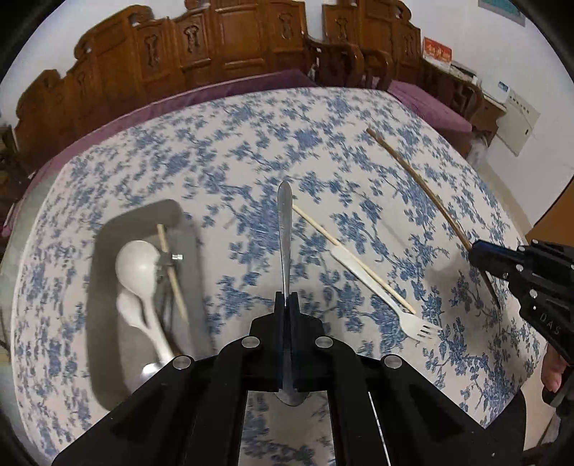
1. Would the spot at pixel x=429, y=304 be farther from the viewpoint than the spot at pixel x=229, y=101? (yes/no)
no
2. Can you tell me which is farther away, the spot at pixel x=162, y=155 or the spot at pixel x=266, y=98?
the spot at pixel x=266, y=98
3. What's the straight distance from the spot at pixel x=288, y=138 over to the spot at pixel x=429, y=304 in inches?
13 inches
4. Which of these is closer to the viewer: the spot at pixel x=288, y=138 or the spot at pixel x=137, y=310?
the spot at pixel x=137, y=310
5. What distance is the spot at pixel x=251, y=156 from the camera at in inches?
13 inches
